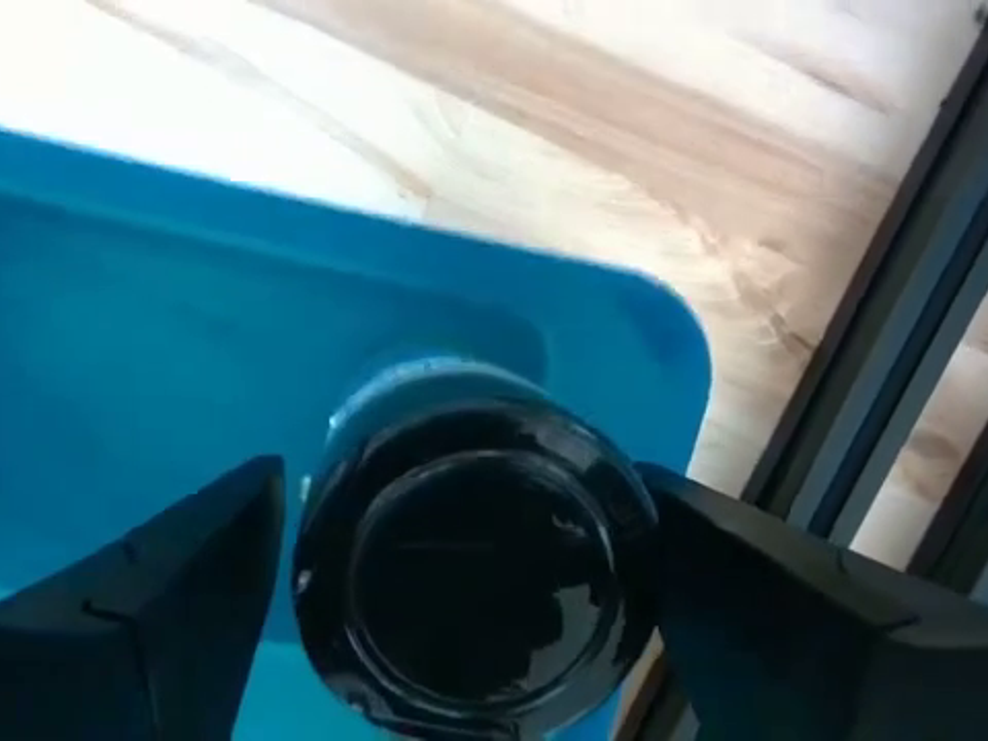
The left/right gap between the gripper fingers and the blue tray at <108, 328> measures 3.5 inches to the left.
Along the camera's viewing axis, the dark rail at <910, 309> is 6.5 inches out.
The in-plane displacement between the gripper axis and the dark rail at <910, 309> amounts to 4.6 inches to the right and 0.5 inches up.
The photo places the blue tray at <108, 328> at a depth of 7.1 inches.
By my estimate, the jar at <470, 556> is 3.1 inches from the camera.
